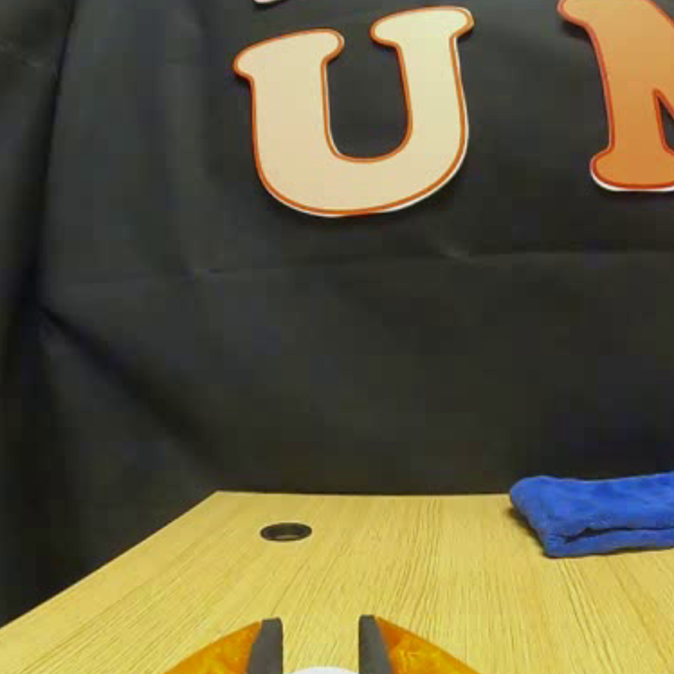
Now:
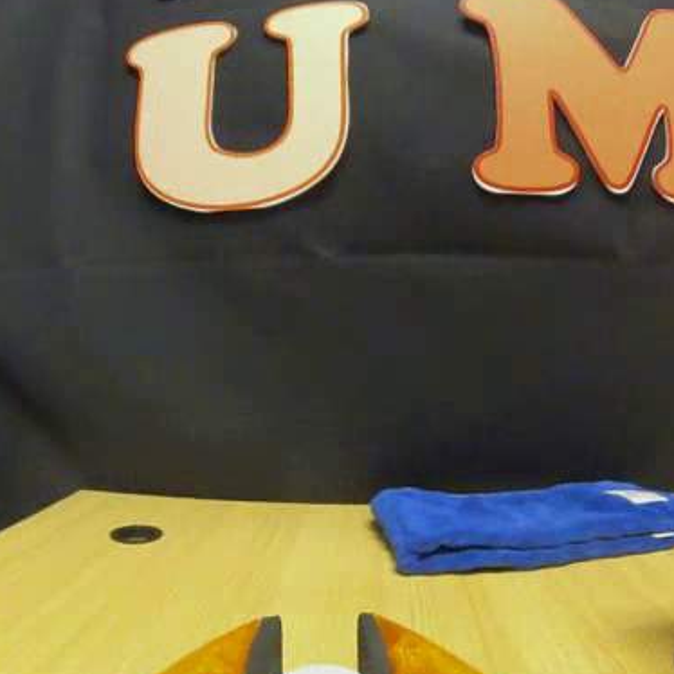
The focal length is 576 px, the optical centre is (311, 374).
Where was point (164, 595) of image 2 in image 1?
[330, 589]
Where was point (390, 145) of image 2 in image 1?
[507, 146]
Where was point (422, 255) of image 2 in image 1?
[550, 252]
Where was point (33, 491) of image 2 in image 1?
[168, 494]
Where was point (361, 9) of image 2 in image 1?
[465, 14]
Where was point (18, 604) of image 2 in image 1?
[192, 605]
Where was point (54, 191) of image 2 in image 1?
[177, 202]
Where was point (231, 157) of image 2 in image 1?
[355, 163]
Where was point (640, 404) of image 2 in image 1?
out of view
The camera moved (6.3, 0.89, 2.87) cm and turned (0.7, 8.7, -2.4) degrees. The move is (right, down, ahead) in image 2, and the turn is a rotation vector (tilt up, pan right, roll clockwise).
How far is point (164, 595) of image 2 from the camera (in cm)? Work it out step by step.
Match in image 1: (330, 589)
Lens distortion: too large to triangulate
Estimated depth ≈ 44.4 cm
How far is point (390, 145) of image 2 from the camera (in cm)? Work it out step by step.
Match in image 1: (507, 146)
Lens distortion: too large to triangulate
Estimated depth ≈ 61.9 cm
